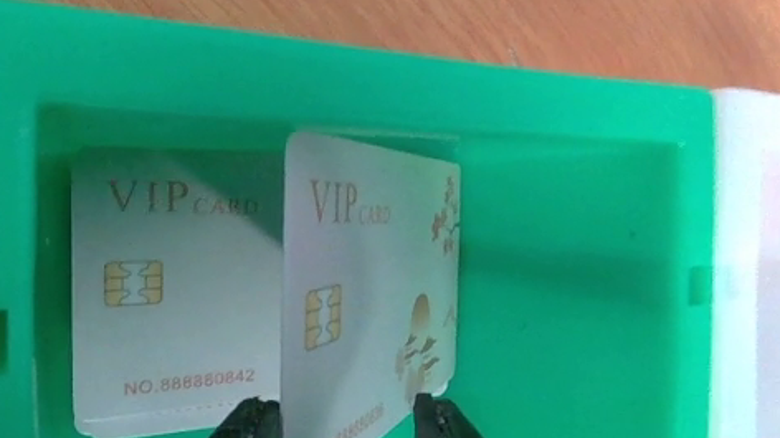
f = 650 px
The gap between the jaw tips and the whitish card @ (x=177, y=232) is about 5.7 centimeters.
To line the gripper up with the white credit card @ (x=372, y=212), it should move 0.4 centimeters right and 2.3 centimeters up.
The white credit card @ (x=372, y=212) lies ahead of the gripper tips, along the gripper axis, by 2.8 centimeters.
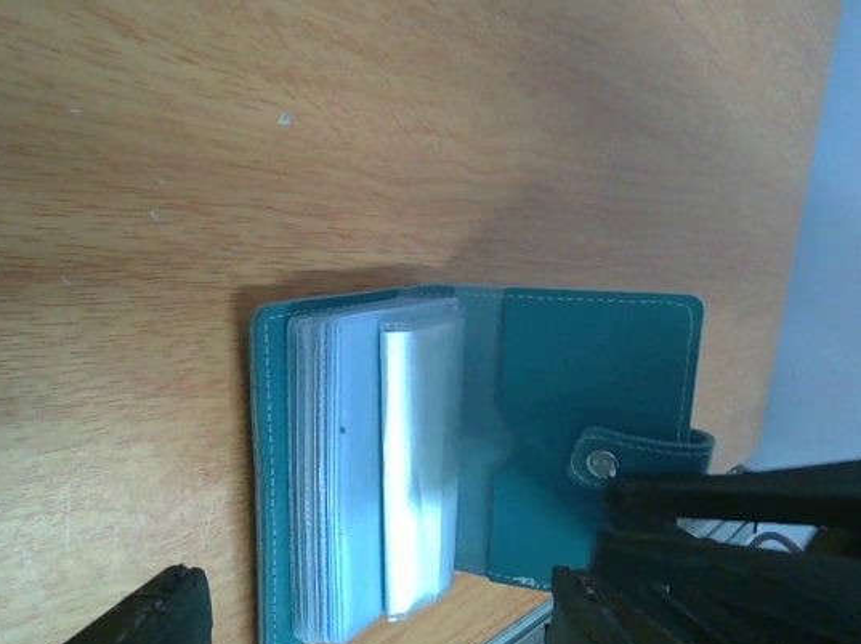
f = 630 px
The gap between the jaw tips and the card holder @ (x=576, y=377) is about 12.1 centimeters.
